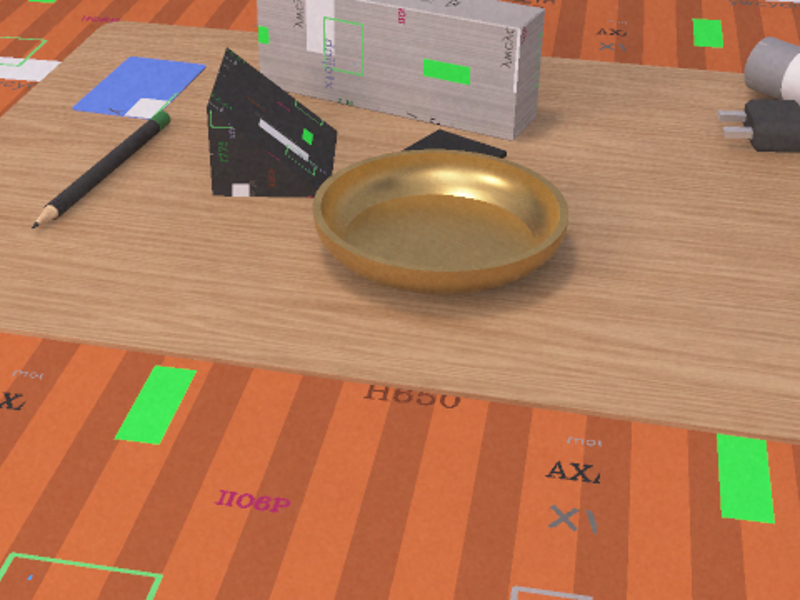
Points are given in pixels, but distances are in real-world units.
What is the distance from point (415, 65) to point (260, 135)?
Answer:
4.7 in
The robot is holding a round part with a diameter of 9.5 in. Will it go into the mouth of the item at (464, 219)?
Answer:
no
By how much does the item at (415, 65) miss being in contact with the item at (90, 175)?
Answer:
2.9 in
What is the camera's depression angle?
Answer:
32°
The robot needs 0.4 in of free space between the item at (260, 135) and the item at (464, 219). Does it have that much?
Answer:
yes
